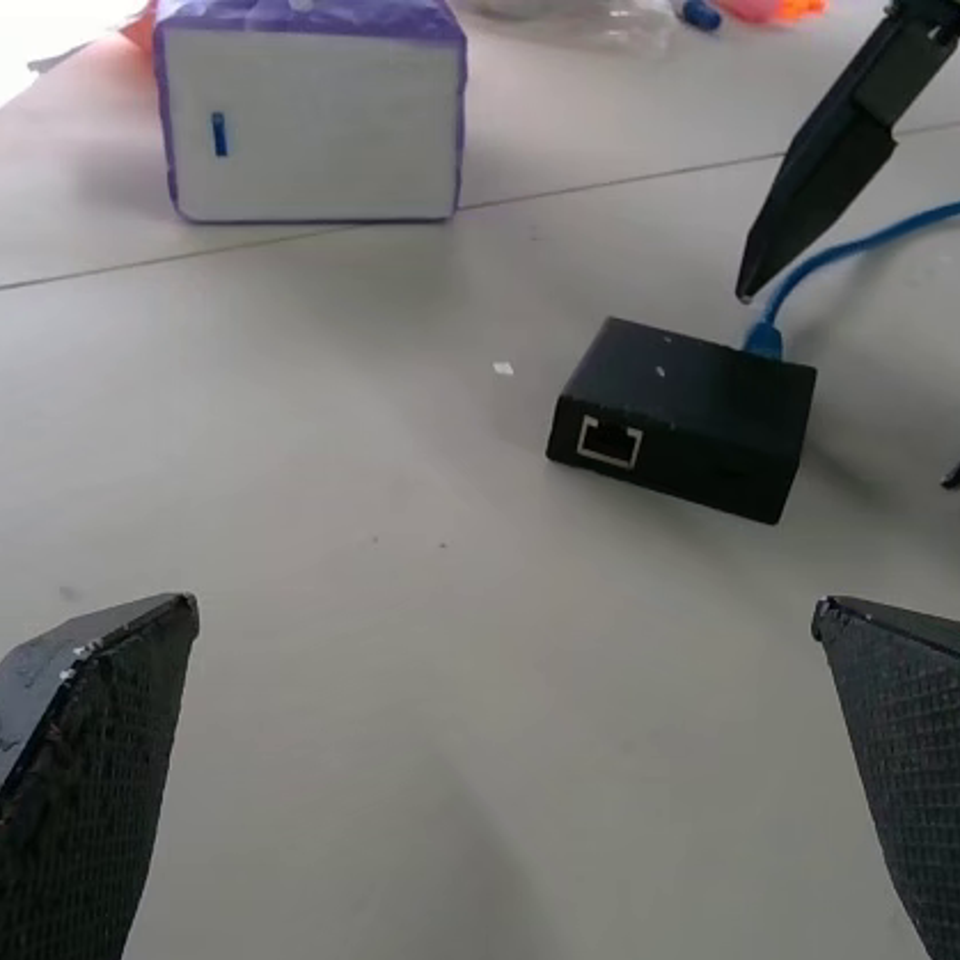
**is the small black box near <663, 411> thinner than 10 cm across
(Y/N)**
Y

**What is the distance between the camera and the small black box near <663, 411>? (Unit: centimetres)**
21.0 cm

